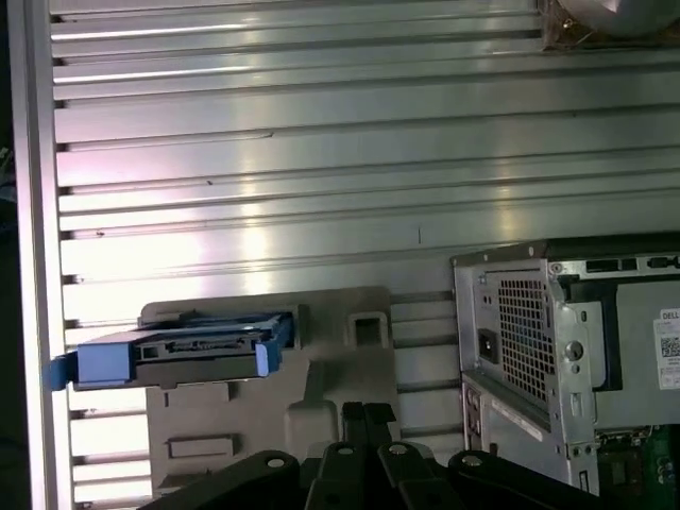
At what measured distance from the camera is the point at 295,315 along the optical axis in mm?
330

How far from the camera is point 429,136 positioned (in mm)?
385

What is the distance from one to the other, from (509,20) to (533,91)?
0.071 meters

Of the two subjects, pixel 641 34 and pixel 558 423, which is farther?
pixel 641 34

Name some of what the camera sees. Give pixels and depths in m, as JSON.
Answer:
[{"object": "disk", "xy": [175, 356], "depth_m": 0.219}]

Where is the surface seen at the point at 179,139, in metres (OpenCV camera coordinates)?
(-0.145, -0.111, 0.382)

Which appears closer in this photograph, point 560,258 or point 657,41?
point 560,258

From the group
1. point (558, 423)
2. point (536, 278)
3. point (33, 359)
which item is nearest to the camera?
point (558, 423)

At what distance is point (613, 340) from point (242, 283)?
0.279 m

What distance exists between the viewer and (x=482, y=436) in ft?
1.038

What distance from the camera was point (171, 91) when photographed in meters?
0.381

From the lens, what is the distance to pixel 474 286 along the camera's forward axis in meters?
0.362

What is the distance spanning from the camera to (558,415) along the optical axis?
0.685 ft

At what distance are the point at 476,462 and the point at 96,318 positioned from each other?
0.365 m

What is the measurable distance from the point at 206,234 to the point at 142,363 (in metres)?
0.177

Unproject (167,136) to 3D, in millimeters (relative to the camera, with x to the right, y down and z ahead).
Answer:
(-155, -113, 380)

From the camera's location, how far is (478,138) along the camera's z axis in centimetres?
38.6

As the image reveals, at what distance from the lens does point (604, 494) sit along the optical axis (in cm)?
36.1
